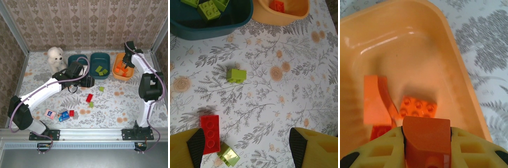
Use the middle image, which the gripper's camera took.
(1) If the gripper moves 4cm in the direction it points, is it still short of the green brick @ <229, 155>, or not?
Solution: yes
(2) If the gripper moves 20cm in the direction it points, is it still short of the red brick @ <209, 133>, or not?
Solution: no
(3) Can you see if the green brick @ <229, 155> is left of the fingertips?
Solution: yes
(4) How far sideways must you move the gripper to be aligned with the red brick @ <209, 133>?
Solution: My estimate is 6.2cm to the left.
